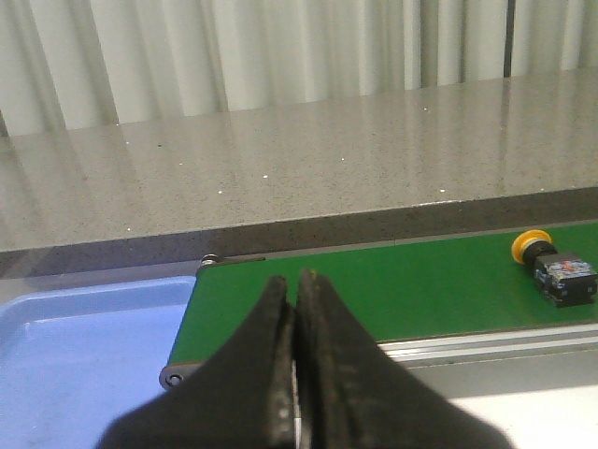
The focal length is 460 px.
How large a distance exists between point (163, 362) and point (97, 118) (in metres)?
0.83

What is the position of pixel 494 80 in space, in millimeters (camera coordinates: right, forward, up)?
(461, 1092, 290)

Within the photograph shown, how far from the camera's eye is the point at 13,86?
1.09m

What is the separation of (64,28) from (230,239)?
0.79 metres

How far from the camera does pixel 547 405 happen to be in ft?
1.27

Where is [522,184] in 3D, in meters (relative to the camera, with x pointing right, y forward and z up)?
(0.267, 0.553, 0.023)

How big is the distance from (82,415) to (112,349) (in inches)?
3.51

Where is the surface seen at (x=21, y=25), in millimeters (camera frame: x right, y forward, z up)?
(-629, 1044, 402)

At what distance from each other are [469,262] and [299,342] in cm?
39.9

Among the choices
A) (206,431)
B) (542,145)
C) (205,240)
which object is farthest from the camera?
(542,145)

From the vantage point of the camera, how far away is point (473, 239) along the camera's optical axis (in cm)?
50.0

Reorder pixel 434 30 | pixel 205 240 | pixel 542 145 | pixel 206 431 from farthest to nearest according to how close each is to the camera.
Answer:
pixel 434 30, pixel 542 145, pixel 205 240, pixel 206 431

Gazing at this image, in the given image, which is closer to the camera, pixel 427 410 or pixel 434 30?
pixel 427 410

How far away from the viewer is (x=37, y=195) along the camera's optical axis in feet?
2.43

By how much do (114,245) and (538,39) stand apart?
3.366 feet

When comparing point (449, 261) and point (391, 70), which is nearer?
point (449, 261)

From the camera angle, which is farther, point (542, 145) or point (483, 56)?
point (483, 56)

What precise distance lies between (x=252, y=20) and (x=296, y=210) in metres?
0.65

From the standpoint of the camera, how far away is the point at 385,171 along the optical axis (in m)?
0.65

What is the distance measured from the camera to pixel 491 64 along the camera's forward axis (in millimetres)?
1092

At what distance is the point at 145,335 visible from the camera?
0.53 meters

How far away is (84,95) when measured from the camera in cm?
111.4

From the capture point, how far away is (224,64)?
1085 mm
